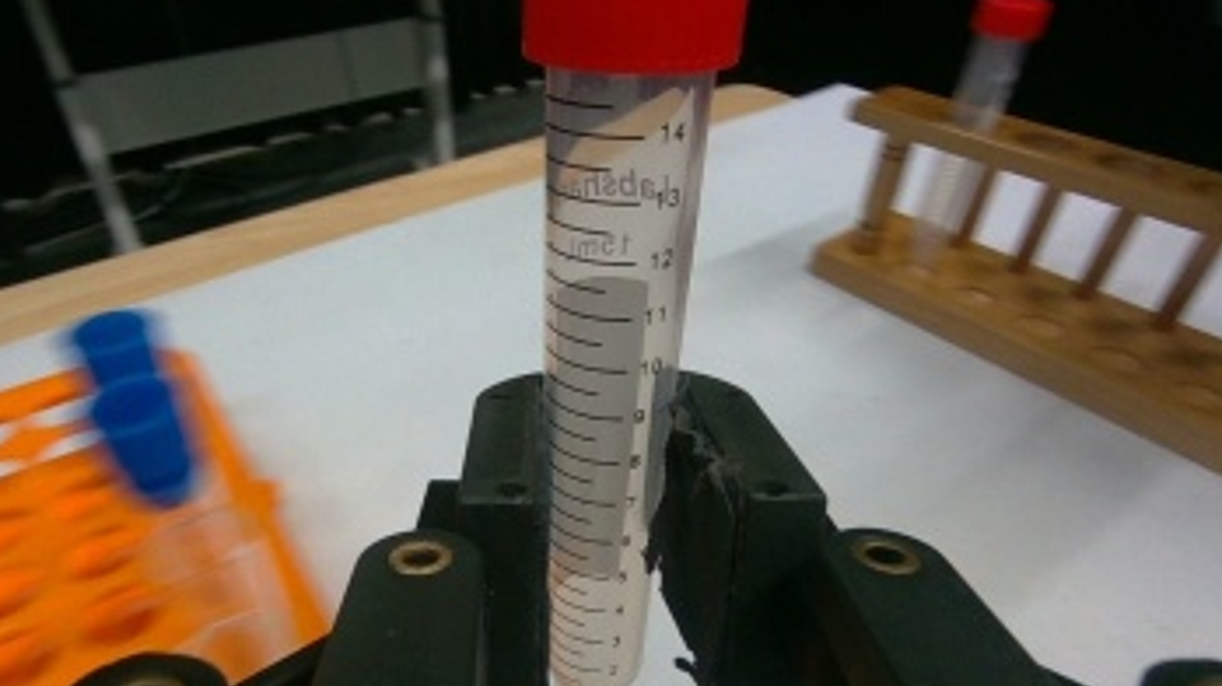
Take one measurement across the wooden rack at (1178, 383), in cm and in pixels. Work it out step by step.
Physical size ≈ 9.1 cm
Opposite edges: (1043, 382), (1109, 145)
Apparent size = sqrt((1109 - 1043)^2 + (382 - 145)^2) = 246 px
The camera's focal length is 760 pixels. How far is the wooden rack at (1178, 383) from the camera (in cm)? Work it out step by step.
Distance from the camera = focal length * physical size / apparent size = 760 * 9.1 / 246 = 28.1 cm
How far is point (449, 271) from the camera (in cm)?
38.6
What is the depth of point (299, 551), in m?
0.249
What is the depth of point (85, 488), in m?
0.208
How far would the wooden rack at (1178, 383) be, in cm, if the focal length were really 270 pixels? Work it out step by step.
Distance from the camera = focal length * physical size / apparent size = 270 * 9.1 / 246 = 10.0 cm
